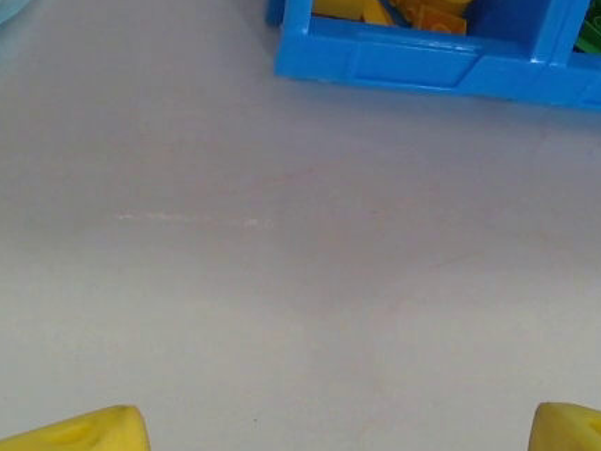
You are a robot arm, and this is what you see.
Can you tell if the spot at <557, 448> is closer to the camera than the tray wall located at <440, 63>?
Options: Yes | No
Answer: Yes
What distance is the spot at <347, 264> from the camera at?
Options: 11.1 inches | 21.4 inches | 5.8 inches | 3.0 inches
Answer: 11.1 inches
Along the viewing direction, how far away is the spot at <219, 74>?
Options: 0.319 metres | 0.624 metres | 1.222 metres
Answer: 0.319 metres
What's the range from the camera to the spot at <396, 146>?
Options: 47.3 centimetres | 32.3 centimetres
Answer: 32.3 centimetres
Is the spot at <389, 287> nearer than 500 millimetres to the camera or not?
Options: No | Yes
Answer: Yes
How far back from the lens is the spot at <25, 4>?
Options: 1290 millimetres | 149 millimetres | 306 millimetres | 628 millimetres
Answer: 306 millimetres
